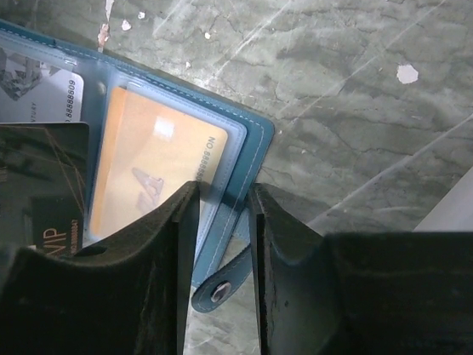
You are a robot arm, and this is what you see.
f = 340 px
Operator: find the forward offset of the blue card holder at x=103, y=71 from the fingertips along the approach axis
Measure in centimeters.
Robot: Around 3.4 cm
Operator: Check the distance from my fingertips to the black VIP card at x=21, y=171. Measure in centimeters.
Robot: Around 9.0 cm
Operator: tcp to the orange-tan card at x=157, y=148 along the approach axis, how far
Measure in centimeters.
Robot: Around 1.3 cm
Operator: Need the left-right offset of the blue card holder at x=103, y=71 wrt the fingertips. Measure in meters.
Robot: Left: 0.054 m
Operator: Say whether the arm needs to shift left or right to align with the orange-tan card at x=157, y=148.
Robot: Left
